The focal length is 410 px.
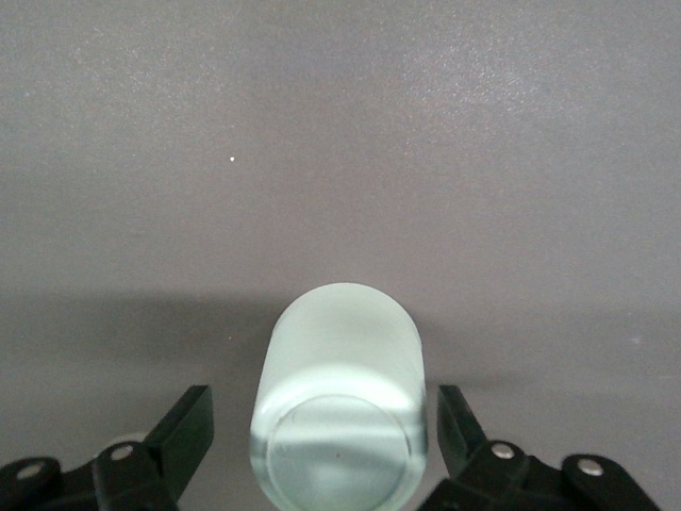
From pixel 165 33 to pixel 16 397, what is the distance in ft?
0.642

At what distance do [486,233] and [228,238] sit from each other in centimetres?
12.4

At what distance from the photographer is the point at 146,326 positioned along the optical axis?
8.03 inches

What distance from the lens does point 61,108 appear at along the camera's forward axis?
192 mm

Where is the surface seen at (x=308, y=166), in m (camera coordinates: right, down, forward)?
(-0.017, -0.042, 0.194)

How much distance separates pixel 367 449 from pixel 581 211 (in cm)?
15.2

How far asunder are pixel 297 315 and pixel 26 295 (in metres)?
0.141

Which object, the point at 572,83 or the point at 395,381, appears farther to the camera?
the point at 572,83

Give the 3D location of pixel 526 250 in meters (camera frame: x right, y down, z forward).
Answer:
(0.088, -0.003, 0.197)

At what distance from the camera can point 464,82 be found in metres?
0.188

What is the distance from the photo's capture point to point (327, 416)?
118 mm

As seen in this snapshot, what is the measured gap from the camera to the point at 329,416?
117mm

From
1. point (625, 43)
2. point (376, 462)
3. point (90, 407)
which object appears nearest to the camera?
point (376, 462)

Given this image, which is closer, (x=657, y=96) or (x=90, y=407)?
(x=657, y=96)

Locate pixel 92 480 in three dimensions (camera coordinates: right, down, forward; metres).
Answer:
(-0.064, 0.057, 0.104)

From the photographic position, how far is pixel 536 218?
0.196 meters

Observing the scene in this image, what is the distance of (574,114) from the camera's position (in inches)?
7.46

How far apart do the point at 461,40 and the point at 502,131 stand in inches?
1.78

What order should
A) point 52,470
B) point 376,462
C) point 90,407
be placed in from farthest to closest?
point 90,407 > point 376,462 > point 52,470

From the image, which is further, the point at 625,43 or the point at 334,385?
the point at 625,43

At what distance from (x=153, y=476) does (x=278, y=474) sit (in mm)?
41

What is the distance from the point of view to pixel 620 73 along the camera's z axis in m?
0.187

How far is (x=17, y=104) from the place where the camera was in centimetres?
19.2
